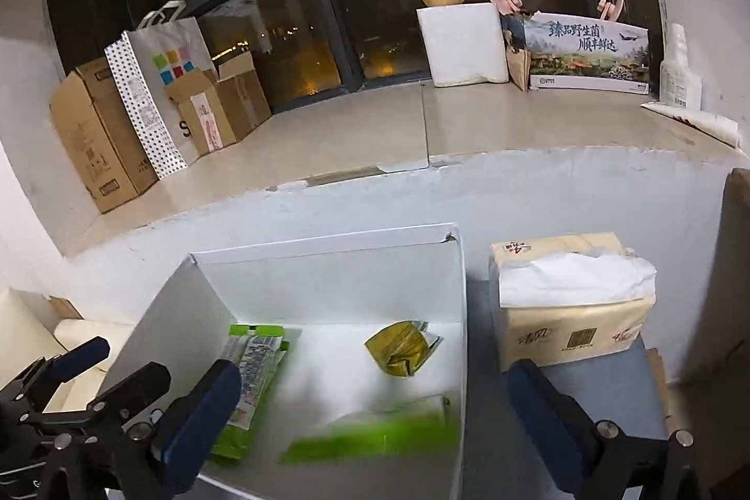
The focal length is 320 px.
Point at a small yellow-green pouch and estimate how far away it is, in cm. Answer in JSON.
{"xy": [403, 346], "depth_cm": 26.0}
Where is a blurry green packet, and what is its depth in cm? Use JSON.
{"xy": [377, 436], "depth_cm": 23.0}
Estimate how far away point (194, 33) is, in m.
0.595
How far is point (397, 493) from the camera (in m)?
0.193
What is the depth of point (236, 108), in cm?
62.2
